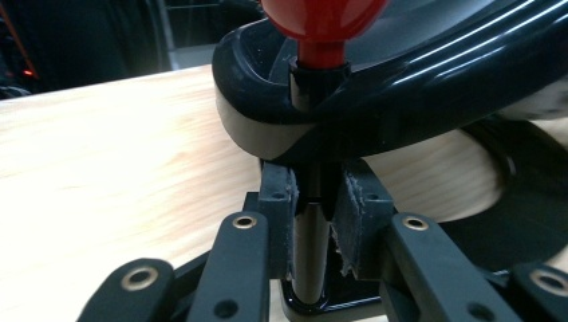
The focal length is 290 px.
Could you estimate how far the thin black post at pixel x=311, y=235 is from the camera? Use centimeters. Answer in a sentence. The thin black post at pixel x=311, y=235 sits about 9.6 cm away.
Which would the camera see as farther away: point x=423, y=220 or point x=517, y=176? Answer in a sentence. I think point x=517, y=176.
What's the z-distance of point x=423, y=226 from the camera? Use centimeters. Answer in a sentence. I'd say 7.0 cm.
